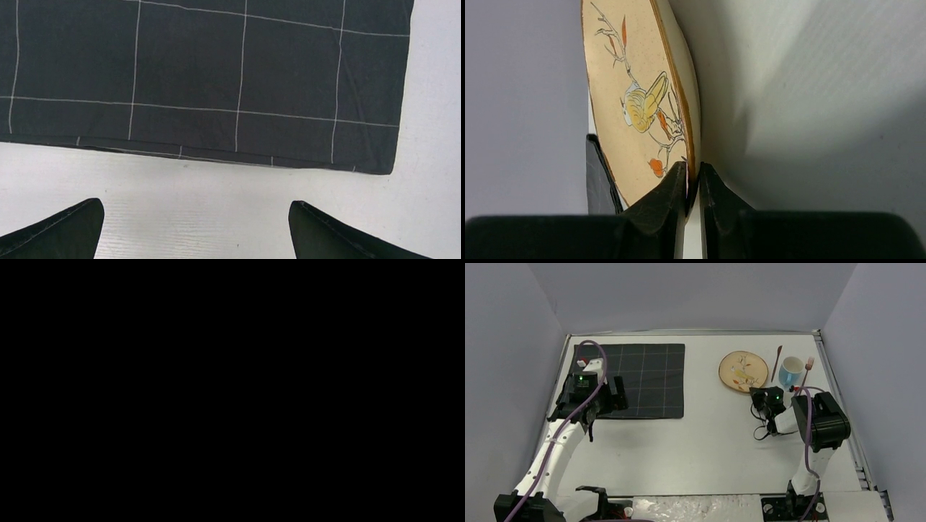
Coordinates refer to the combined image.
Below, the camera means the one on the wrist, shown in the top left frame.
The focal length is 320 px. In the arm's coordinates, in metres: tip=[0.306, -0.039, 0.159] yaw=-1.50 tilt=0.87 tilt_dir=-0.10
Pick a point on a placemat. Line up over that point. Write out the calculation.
Placemat: pixel (195, 69)
Spot straight below the gripper: (171, 184)
Error right in the image ≈ 0.019 m
Error up in the image ≈ 0.104 m
Image right, in the arm's axes = (cos(yaw), sin(yaw)) = (cos(-1.50), sin(-1.50)) = (0.071, -0.997)
Image up, in the arm's axes = (-sin(yaw), cos(yaw)) = (0.997, 0.071)
Move = error right × image right + error up × image up = 0.019 × (0.071, -0.997) + 0.104 × (0.997, 0.071) = (0.105, -0.012) m
Target = tip + move = (0.306, -0.039) + (0.105, -0.012) = (0.411, -0.051) m
Length of the move = √(0.105² + (-0.012)²) = 0.106 m
Lined up before the move (within 0.02 m)? 0.106 ≥ 0.02, so no
